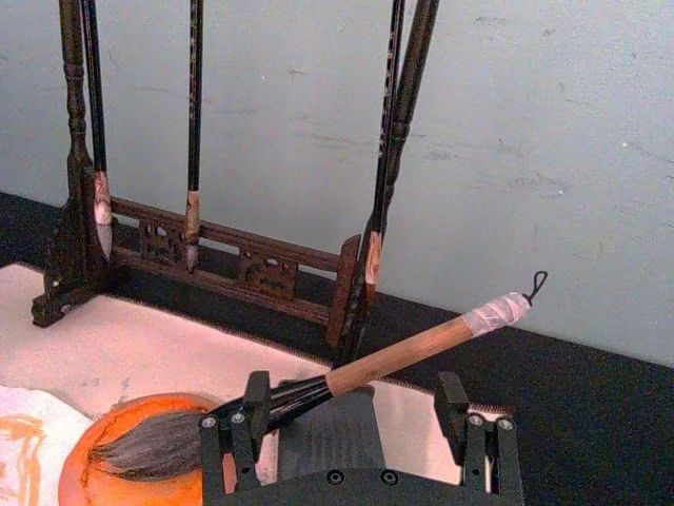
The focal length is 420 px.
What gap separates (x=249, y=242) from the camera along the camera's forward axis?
0.319 m

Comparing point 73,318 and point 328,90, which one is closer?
point 73,318

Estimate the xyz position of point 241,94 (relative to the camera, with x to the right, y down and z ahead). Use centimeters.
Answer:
(-10.0, -17.2, 44.7)

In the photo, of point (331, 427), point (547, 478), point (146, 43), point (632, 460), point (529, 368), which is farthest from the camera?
point (146, 43)

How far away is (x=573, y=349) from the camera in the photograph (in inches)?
16.82

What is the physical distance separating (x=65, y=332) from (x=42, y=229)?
9.20 inches

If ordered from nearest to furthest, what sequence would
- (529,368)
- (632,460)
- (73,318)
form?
(632,460), (73,318), (529,368)

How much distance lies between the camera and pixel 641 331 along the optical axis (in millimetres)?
430

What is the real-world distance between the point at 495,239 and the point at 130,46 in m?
0.455

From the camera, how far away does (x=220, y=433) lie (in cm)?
13.5

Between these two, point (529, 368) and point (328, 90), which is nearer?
point (529, 368)

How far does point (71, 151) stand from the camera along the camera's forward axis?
334 millimetres

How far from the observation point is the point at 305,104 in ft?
1.421

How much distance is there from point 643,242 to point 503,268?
12.9cm

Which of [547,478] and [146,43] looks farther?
[146,43]

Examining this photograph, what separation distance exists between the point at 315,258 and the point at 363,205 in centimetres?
16.7

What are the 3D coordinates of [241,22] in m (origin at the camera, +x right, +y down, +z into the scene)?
(-0.094, -0.235, 0.419)

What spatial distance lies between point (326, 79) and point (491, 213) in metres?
0.216

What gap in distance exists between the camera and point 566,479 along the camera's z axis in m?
0.286

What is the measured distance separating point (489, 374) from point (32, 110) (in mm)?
627

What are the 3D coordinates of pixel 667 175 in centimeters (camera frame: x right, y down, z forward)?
(30.0, -7.0, 37.1)

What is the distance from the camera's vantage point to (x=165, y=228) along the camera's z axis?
334 mm

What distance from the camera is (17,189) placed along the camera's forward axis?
23.21 inches
